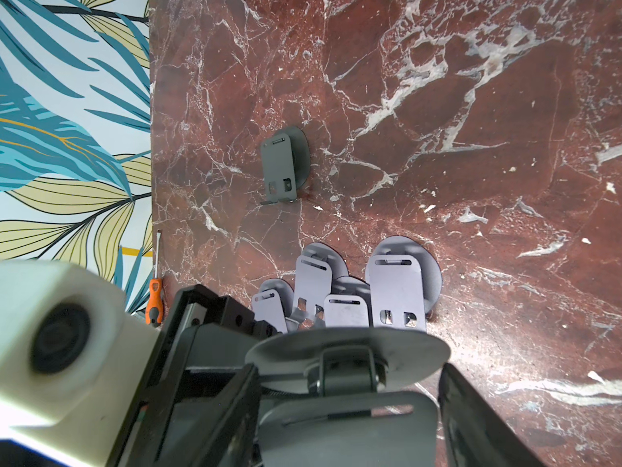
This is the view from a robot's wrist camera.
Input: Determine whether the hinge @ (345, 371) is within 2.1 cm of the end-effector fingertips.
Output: yes
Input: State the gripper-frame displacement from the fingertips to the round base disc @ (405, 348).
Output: right by 2.1 cm; up by 0.7 cm; forward by 0.6 cm
